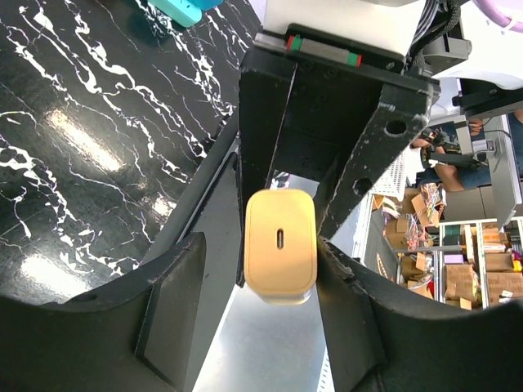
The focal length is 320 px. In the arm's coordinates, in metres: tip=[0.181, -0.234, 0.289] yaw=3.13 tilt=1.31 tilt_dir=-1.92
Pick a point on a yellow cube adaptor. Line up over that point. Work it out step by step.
Yellow cube adaptor: at (280, 265)
Where the gripper would land: (43, 264)
Offset right in the picture ~ -0.016 m (measured in the arm's xy plane; from this camera angle, the point appears right of the landing spot)
Offset up in the picture ~ -0.014 m
Picture right, in the arm's axes = (cos(yaw), sin(yaw)) = (cos(3.13), sin(3.13)) = (-1.000, 0.012)
Picture up, in the arm's axes = (-sin(yaw), cos(yaw)) = (-0.012, -1.000)
Move = offset right * picture right + offset up * picture up = -0.016 * (-1.000, 0.012) + (-0.014) * (-0.012, -1.000) = (0.016, 0.014) m
New position = tip + move = (0.181, -0.234) + (0.016, 0.014) = (0.197, -0.220) m
Length of the move = sqrt(0.016**2 + 0.014**2) = 0.021 m
Lined up before moving (within 0.02 m)? 0.021 >= 0.02, so no
